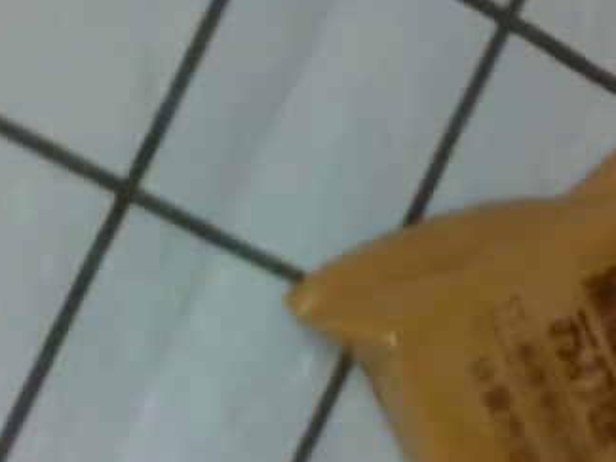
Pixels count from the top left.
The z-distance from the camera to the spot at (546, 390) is 16 centimetres.
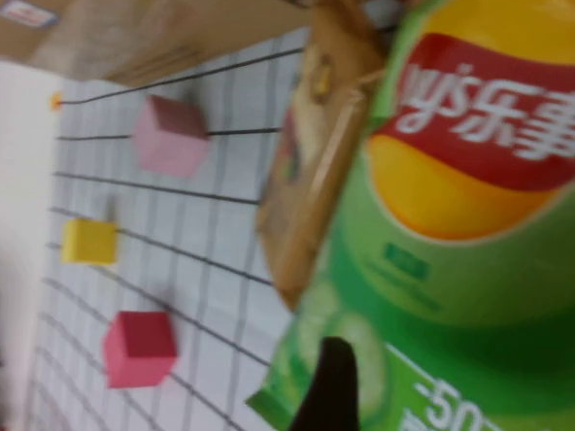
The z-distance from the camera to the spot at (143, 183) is 43 centimetres.
